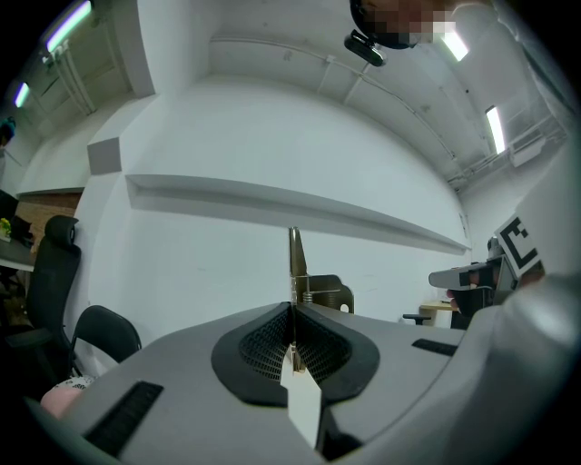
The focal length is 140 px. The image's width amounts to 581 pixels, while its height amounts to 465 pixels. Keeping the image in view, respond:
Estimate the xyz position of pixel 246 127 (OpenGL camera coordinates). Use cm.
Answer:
(-28.3, 69.7, -74.2)

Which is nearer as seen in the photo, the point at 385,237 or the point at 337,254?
the point at 337,254

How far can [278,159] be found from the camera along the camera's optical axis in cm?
72.0

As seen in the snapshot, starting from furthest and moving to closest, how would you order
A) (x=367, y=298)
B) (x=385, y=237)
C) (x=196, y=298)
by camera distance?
1. (x=385, y=237)
2. (x=367, y=298)
3. (x=196, y=298)

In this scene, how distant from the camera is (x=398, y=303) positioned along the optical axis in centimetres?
87.2

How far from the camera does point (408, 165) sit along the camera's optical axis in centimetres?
127.3

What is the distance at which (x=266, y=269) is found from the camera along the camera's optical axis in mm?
703

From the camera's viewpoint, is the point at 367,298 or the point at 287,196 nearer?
the point at 287,196

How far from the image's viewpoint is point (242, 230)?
0.72m

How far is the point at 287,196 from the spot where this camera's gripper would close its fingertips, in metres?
0.68

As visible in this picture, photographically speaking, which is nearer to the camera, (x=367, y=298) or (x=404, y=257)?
(x=367, y=298)

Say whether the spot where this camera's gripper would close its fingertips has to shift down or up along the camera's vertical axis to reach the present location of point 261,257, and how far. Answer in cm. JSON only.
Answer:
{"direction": "down", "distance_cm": 7.2}

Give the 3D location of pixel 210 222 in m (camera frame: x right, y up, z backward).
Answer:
(-0.434, 0.060, -0.685)

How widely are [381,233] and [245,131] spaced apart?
124.6 cm

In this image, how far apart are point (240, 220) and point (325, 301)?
0.70 metres

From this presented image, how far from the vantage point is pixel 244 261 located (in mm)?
685

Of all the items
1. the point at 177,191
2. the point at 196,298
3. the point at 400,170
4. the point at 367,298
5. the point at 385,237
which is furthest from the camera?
the point at 400,170

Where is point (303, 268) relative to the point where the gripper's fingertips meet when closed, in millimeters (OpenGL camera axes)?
(6, 18, -29)

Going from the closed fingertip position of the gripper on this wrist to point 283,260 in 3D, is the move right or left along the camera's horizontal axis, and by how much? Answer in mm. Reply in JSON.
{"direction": "left", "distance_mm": 41}

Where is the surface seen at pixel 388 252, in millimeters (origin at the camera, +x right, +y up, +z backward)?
(794, -146, -963)

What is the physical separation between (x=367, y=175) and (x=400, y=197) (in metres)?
0.40

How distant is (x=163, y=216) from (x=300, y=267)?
884mm

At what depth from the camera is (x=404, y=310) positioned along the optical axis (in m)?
0.88

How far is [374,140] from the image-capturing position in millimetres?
1165

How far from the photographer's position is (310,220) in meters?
0.84

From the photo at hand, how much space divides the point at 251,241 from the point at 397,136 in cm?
250.1

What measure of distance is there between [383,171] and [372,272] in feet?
2.86
